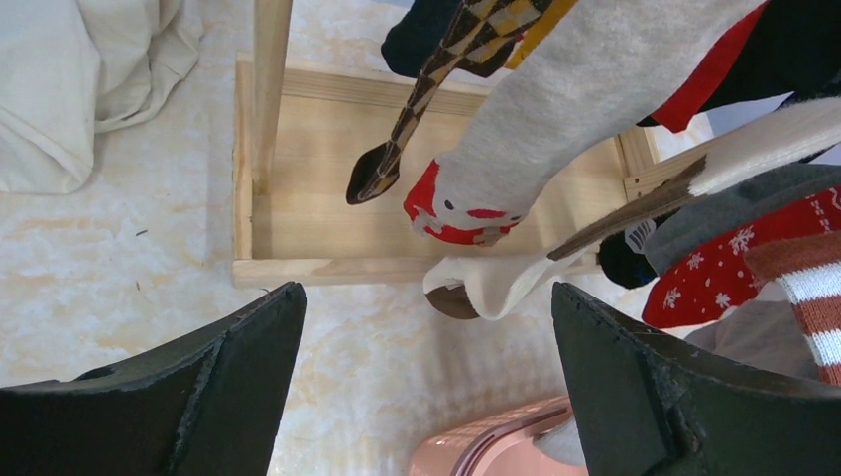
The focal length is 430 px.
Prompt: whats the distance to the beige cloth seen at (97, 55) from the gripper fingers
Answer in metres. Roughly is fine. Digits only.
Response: 0.37

